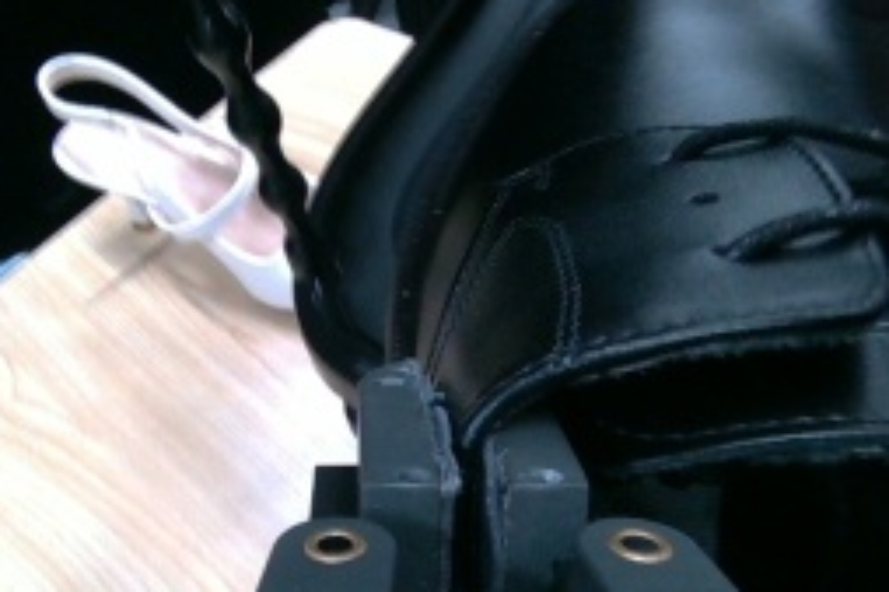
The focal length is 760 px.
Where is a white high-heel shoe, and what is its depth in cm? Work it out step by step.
Pixel: (183, 173)
Endpoints: (146, 218), (206, 127)
Apparent size = √((206 - 146)² + (218 - 127)²) = 109 px
Physical size ≈ 6.2 cm
Distance from the camera = focal length × physical size / apparent size = 760 × 6.2 / 109 = 43.2 cm
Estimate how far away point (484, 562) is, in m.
0.08
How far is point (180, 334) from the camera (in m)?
0.42
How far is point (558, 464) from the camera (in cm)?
8.1
